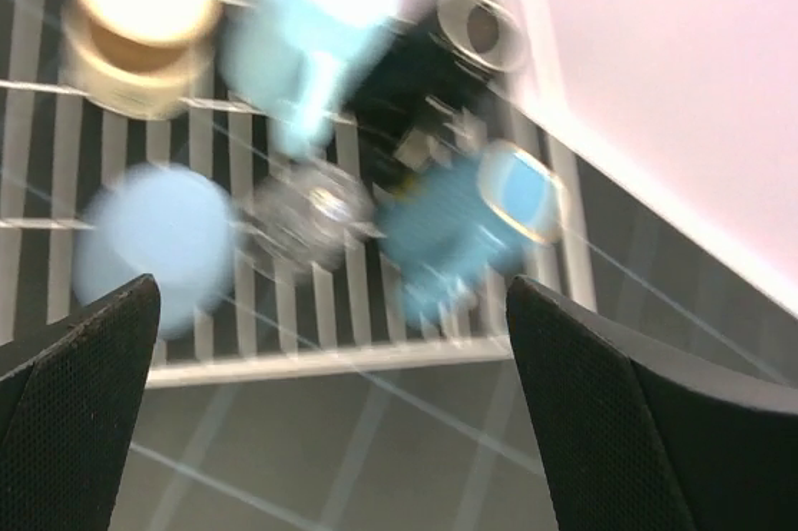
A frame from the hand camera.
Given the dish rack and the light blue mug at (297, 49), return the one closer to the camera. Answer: That's the light blue mug.
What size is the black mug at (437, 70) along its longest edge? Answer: About 134 millimetres.
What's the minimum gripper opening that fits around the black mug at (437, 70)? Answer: My estimate is 58 millimetres.
